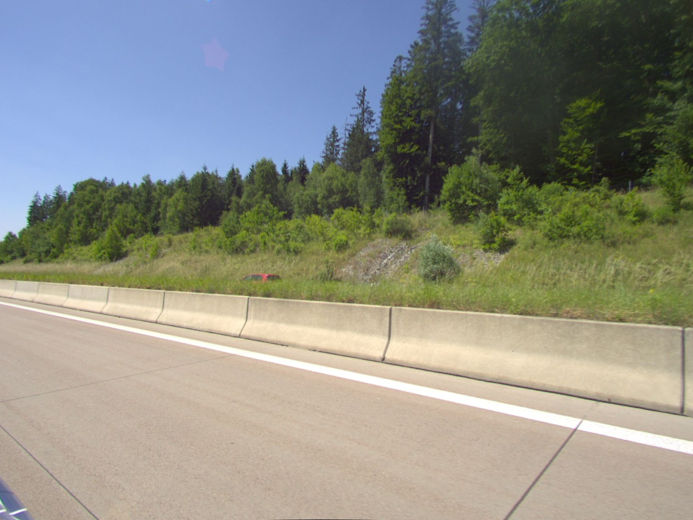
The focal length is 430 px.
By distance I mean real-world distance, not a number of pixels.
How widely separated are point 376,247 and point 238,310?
35209 millimetres

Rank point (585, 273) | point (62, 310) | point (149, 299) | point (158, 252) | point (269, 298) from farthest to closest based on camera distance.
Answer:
point (158, 252)
point (585, 273)
point (62, 310)
point (149, 299)
point (269, 298)

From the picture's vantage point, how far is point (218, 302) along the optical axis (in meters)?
9.46

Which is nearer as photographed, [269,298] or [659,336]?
[659,336]

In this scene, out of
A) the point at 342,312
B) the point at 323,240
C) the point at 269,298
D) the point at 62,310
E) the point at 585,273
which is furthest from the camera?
the point at 323,240

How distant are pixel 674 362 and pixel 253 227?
5758cm

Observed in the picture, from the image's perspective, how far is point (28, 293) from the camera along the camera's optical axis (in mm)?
18346

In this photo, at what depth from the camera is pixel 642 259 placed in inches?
1048

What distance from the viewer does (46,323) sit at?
1104 cm

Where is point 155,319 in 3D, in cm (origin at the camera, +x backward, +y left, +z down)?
(-1092, 493, 148)

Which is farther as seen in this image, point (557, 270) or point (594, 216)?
point (594, 216)

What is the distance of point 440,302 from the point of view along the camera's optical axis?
6606 mm

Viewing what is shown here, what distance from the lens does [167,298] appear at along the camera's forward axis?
10.9 metres

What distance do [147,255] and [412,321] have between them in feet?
254

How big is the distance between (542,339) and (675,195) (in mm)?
33132

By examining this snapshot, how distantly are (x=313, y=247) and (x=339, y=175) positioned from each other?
20560 mm

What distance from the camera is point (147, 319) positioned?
36.8 ft

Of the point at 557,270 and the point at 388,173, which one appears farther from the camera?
the point at 388,173

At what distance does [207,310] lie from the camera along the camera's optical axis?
9.69m

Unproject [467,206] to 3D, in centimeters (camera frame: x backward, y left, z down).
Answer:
(-4258, -1167, -505)

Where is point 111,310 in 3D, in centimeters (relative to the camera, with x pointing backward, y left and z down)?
(-1269, 707, 149)

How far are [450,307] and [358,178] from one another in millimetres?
71279

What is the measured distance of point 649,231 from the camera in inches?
1173
